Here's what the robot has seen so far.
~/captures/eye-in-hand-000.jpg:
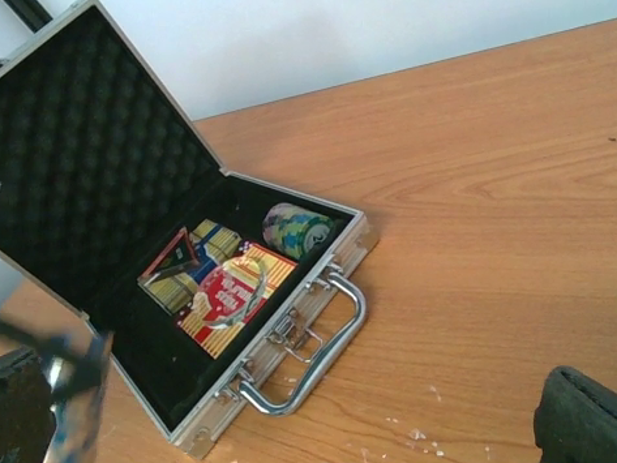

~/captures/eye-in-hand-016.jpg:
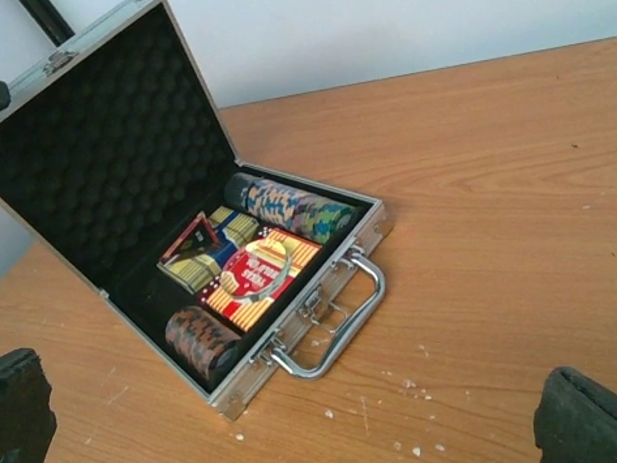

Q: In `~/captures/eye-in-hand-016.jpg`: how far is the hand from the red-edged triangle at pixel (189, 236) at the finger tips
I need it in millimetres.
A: 423
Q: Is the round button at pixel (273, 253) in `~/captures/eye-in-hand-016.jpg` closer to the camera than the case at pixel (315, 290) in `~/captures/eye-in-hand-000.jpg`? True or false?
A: False.
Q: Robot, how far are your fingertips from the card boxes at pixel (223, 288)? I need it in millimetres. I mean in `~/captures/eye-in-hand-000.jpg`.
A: 308
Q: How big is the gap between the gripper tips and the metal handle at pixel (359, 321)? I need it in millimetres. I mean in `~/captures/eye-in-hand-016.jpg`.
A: 285
